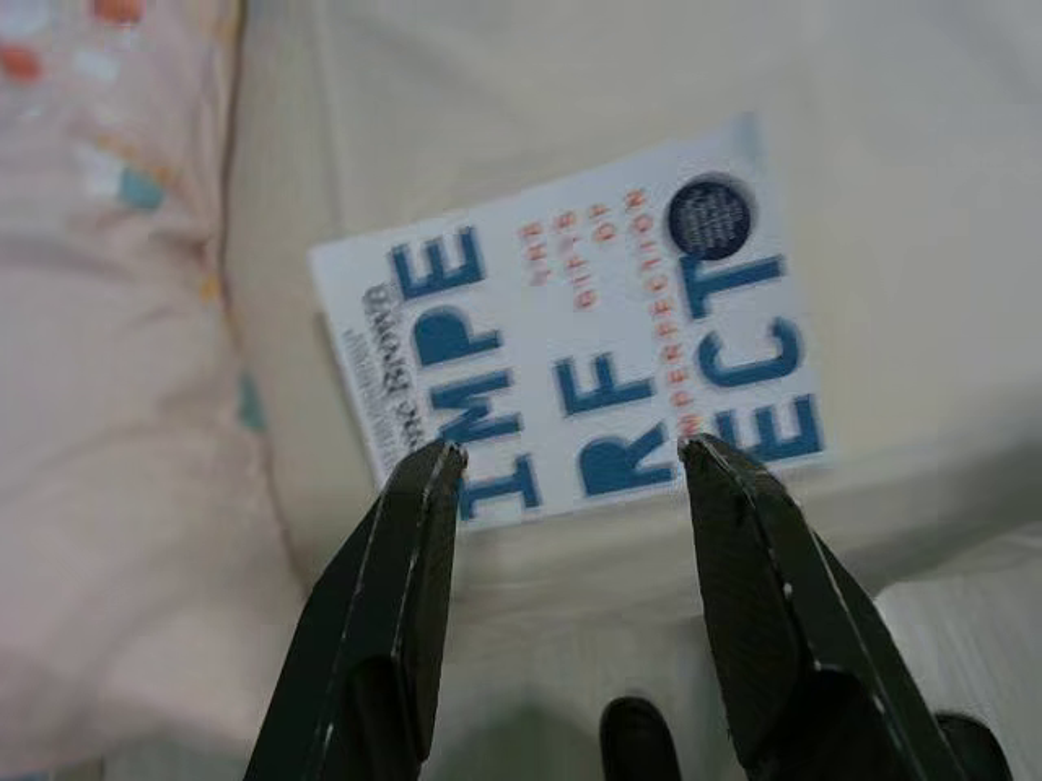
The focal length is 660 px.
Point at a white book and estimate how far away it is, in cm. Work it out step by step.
Location: (586, 349)
Edges: (358, 416), (791, 285)
Size in the image = √((791 − 358)² + (416 − 285)²) = 452 px
Actual size ≈ 20.4 cm
Distance from the camera = focal length × actual size ÷ size in the image = 660 × 20.4 ÷ 452 = 29.8 cm
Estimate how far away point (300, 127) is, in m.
0.429
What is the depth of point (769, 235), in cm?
27.5
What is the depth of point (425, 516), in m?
0.086
